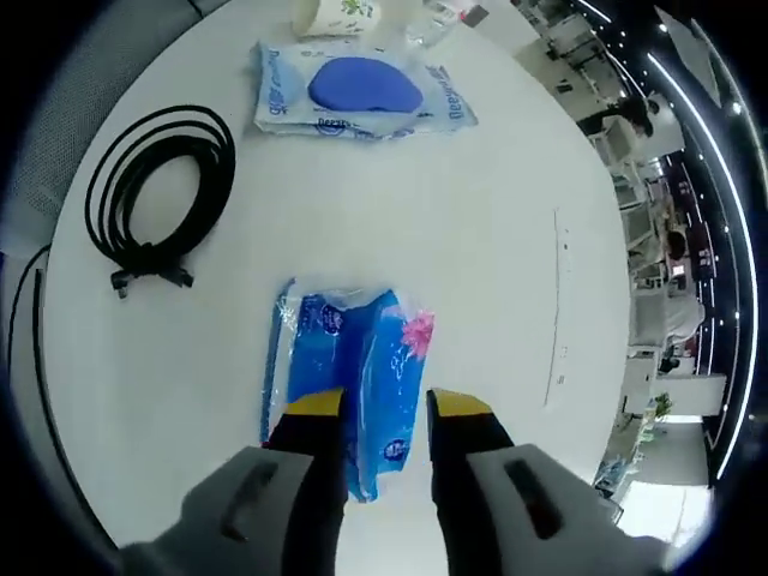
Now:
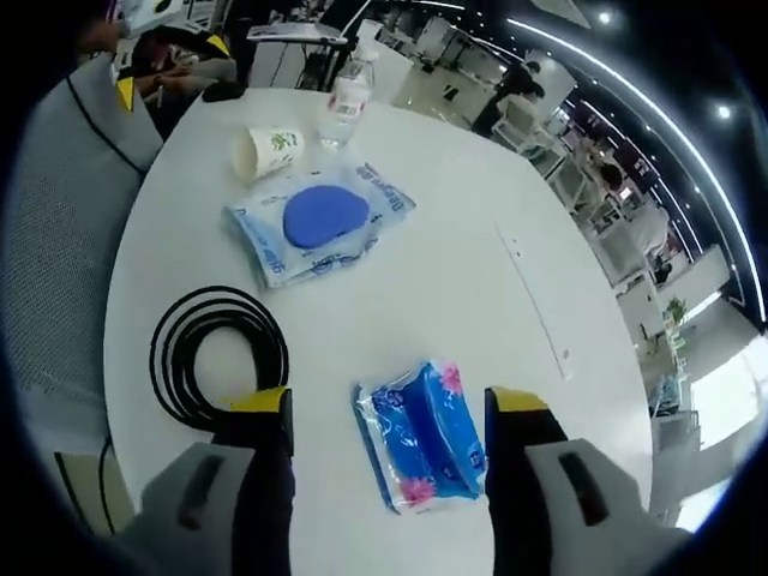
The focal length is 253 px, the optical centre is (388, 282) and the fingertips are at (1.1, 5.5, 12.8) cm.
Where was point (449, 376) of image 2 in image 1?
[418, 328]
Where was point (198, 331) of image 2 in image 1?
[161, 155]
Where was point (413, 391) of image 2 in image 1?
[355, 320]
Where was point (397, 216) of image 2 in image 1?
[450, 124]
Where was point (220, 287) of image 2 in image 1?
[201, 109]
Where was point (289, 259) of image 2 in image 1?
[297, 107]
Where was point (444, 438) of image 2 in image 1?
[362, 405]
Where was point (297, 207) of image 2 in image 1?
[338, 67]
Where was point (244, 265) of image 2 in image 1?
[246, 102]
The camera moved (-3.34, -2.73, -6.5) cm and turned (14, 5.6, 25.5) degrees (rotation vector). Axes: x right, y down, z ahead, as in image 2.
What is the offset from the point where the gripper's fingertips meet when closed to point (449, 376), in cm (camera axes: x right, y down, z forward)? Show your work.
Same point in image 1: (418, 328)
Lens distortion: too large to triangulate
Depth ≈ 20.6 cm
Right of the camera ≈ 5.3 cm
Down from the camera ≈ 8.2 cm
From the fingertips = (right, down, depth) − fingertips = (5.3, 8.2, 20.6) − (1.1, 5.5, 12.8) = (4.2, 2.7, 7.8) cm
Would closing now pinch that exact spot? no
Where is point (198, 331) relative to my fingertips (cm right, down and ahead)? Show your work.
Same point in image 1: (161, 155)
Lens distortion: too large to triangulate
Depth ≈ 16.3 cm
Right of the camera ≈ -15.7 cm
Down from the camera ≈ 4.0 cm
From the fingertips = (right, down, depth) − fingertips = (-15.7, 4.0, 16.3) − (1.1, 5.5, 12.8) = (-16.8, -1.5, 3.5) cm
Would closing now pinch that exact spot? no
